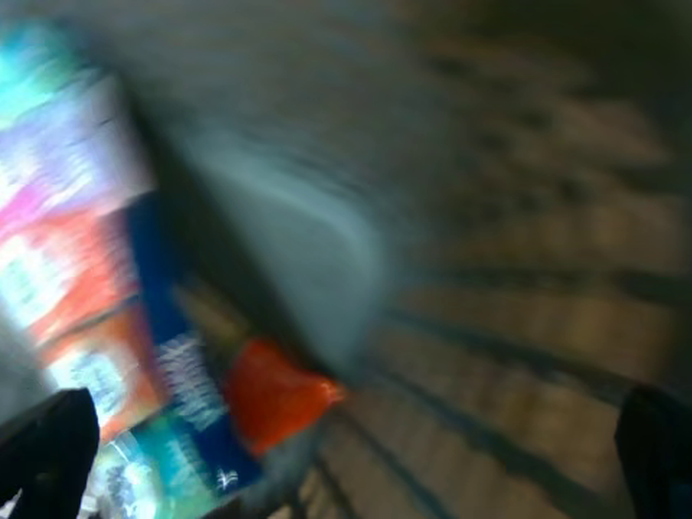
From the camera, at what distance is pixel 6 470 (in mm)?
67

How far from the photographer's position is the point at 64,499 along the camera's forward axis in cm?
8.4

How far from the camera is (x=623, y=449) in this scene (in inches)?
3.49

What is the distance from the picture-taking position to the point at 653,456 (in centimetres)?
7.7

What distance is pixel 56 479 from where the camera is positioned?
0.267 ft
